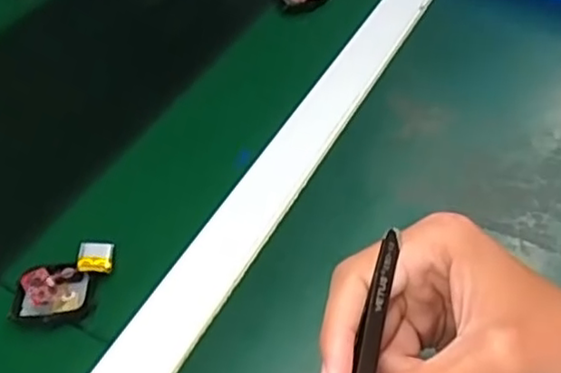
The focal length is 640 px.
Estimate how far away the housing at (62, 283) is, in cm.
38.0
